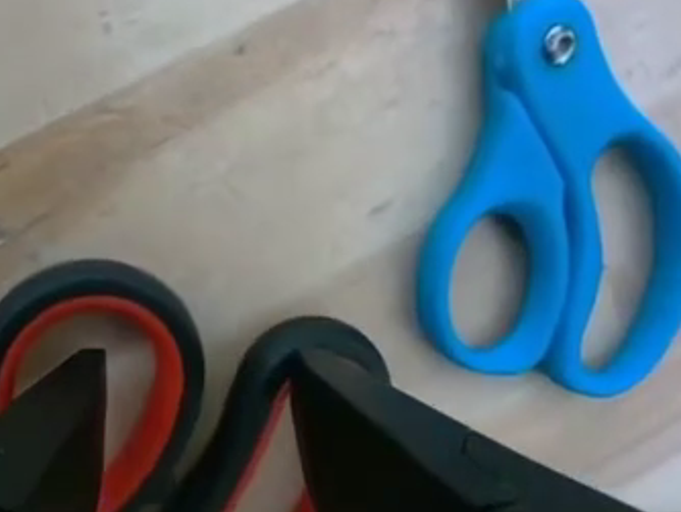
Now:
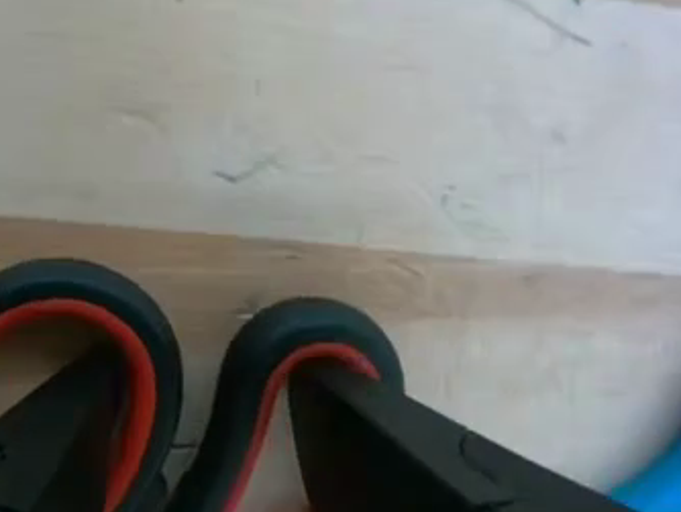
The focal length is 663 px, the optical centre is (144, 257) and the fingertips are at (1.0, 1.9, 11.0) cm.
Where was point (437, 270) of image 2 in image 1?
[147, 93]
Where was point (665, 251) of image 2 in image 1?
out of view
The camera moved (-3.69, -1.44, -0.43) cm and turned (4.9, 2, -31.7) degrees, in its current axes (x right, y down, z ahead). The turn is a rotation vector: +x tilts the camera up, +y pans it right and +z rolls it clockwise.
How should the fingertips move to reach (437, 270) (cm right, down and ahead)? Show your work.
In image 1: (147, 93)
Lens distortion: small
With the camera's turn undone = (147, 93) rotated by (-4.9, -2, 31.7) degrees = (194, 169)
Shift in x = 194 - 437 = -243 px
Pixels from centre = 194 - 144 = 50 px
Depth = (focal length * move right - pixels from centre * move ahead) / shift = (663 * (-3.69) - 50 * (-0.43)) / (-243) = (-2446.47 - (-21.5)) / (-243) = -2424.97 / (-243) = 10.0 cm
Right of the camera = (x - centre x) * depth / focal length = (437 - 144) * 10.0 / 663 = 4.4 cm
Down from the camera = (y - centre y) * depth / focal length = (270 - 257) * 10.0 / 663 = 0.2 cm
From the fingertips = (right, down, depth) - fingertips = (4.4, 0.2, 10.0) - (1.0, 1.9, 11.0) = (3.4, -1.7, -1.0) cm
Between the fingers? no
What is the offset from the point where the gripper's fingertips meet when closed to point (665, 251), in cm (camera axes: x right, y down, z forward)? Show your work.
In image 1: out of view, so can't triangulate
Depth by eye ≈ 9.9 cm
Right of the camera = (x - centre x) * depth / focal length = (665 - 144) * 9.9 / 663 = 7.8 cm
Down from the camera = (y - centre y) * depth / focal length = (251 - 257) * 9.9 / 663 = -0.1 cm
From the fingertips = (right, down, depth) - fingertips = (7.8, -0.1, 9.9) - (1.0, 1.9, 11.0) = (6.8, -2.0, -1.1) cm
Between the fingers? no
